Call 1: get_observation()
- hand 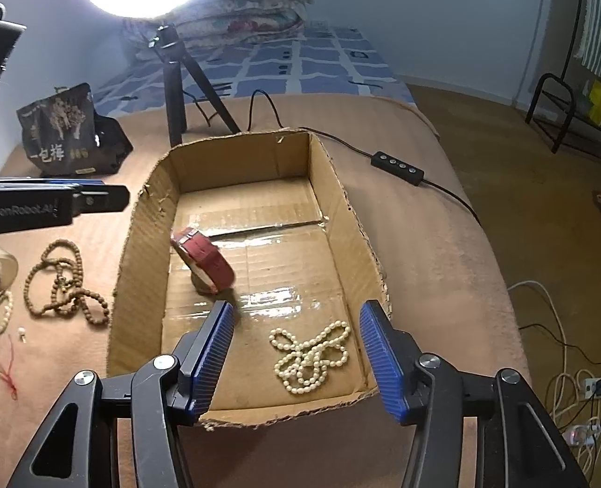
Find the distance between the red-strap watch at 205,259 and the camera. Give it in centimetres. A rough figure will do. 20 centimetres
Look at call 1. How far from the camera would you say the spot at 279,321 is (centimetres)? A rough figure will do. 22 centimetres
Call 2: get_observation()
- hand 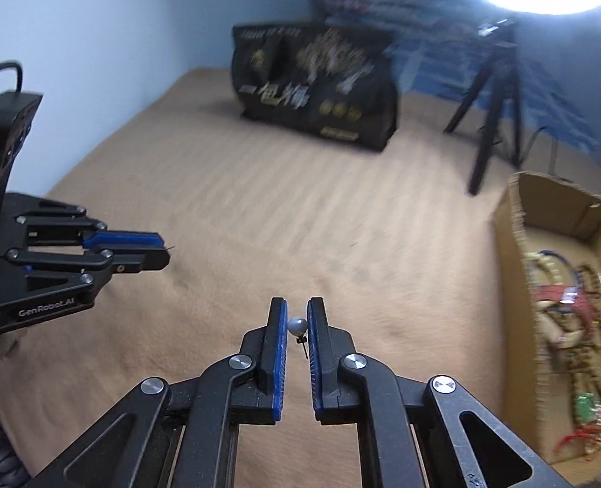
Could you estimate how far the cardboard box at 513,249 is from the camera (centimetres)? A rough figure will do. 18 centimetres
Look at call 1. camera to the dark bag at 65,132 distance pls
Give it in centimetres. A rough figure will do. 31 centimetres
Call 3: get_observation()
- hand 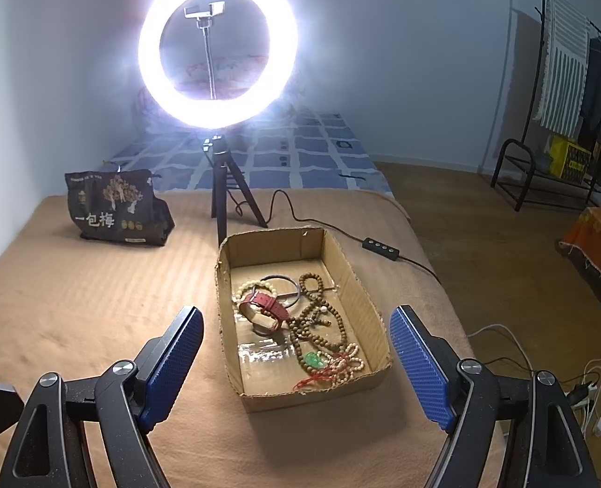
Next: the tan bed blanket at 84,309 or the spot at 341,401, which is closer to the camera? The spot at 341,401
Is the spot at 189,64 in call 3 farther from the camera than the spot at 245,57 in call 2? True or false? True
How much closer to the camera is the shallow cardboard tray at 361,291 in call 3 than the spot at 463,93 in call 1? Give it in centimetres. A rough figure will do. 102 centimetres
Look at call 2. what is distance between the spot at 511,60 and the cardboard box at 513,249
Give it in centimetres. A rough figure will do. 21 centimetres
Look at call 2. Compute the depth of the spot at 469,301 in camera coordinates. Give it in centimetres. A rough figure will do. 20 centimetres
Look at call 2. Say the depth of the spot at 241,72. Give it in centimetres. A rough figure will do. 35 centimetres
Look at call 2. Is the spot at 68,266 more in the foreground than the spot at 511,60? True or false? True
